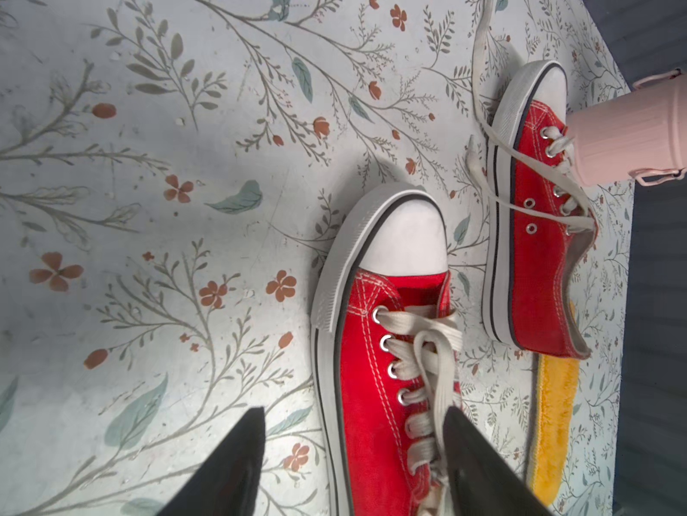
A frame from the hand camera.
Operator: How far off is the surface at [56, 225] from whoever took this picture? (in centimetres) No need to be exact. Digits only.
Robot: 12
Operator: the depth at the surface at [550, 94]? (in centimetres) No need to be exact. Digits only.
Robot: 25
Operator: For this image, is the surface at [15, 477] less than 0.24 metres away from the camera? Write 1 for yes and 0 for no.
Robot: 1
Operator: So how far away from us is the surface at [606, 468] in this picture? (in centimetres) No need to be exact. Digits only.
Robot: 46
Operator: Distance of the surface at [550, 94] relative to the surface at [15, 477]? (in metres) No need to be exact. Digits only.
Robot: 0.39
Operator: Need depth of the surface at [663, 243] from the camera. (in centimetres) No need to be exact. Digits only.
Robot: 53
